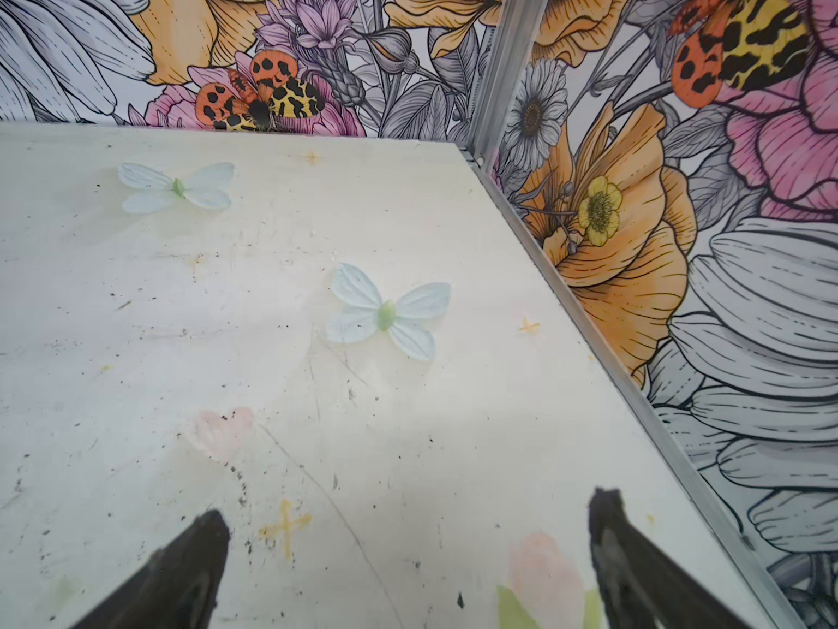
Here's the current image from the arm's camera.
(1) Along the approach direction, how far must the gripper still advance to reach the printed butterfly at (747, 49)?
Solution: About 24.1 cm.
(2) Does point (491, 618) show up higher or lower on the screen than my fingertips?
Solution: In the image, point (491, 618) appears lower than the fingertips.
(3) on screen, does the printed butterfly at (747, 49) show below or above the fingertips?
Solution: The printed butterfly at (747, 49) appears above the fingertips in the 2D image.
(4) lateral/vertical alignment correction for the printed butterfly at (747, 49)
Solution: Translate 23.7 cm to the right and 12.8 cm up.
